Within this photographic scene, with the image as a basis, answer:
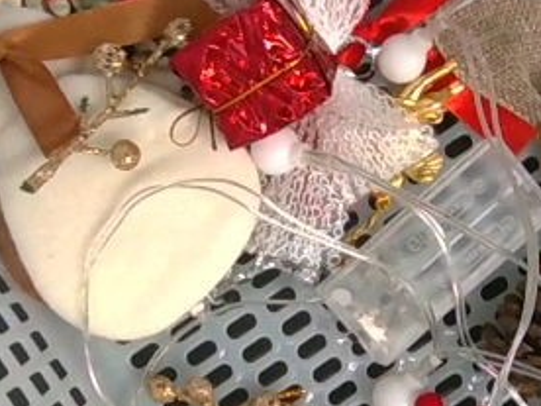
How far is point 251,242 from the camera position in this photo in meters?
0.24

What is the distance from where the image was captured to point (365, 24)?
257 millimetres

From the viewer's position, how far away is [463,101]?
261mm

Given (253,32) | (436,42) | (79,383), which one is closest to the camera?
(253,32)

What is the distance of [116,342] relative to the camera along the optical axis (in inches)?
9.73

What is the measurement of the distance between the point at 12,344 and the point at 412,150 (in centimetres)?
13.2

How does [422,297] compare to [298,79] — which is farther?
[422,297]

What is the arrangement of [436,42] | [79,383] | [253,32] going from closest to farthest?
1. [253,32]
2. [79,383]
3. [436,42]

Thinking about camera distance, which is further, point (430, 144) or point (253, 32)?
point (430, 144)

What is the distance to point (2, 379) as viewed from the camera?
201 mm

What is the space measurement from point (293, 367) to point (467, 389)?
0.06 metres

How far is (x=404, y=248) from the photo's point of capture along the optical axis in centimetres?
24.4

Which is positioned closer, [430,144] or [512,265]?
[430,144]

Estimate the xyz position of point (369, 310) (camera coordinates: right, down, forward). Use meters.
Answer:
(0.031, 0.034, 0.240)

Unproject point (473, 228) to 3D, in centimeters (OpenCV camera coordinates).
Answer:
(6.4, 0.8, 24.4)

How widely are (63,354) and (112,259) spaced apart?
0.04 m

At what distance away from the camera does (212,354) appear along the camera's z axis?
25.1cm

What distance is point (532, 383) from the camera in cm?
23.8

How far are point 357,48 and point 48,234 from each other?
0.11 metres

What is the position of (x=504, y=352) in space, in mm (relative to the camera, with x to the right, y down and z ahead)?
(74, 47, 240)

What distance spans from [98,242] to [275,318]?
6.6 cm

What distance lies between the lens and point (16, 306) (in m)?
0.23

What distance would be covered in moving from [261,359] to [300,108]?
0.281 feet
